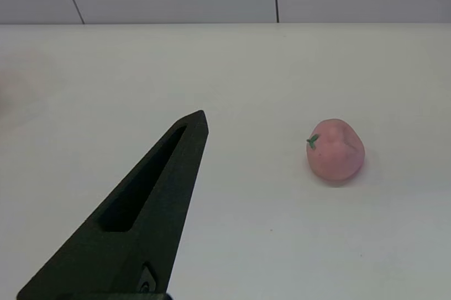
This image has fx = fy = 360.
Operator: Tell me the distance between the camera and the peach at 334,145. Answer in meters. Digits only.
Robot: 0.442
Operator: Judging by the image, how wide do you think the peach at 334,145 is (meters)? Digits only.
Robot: 0.077
